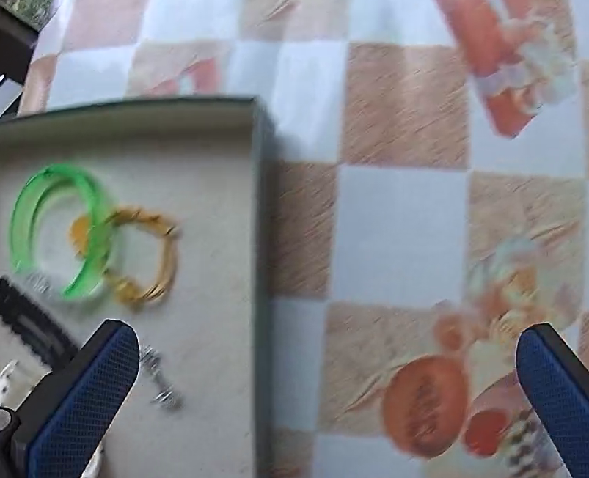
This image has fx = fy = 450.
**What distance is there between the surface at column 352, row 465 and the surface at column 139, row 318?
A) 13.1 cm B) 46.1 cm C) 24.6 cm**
A

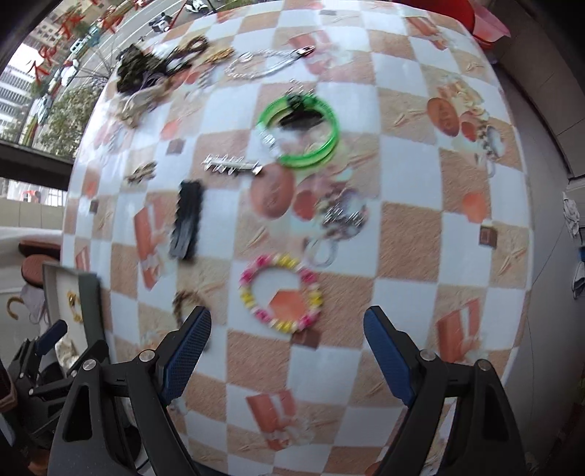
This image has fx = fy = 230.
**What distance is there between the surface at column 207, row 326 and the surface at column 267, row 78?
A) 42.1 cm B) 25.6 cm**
B

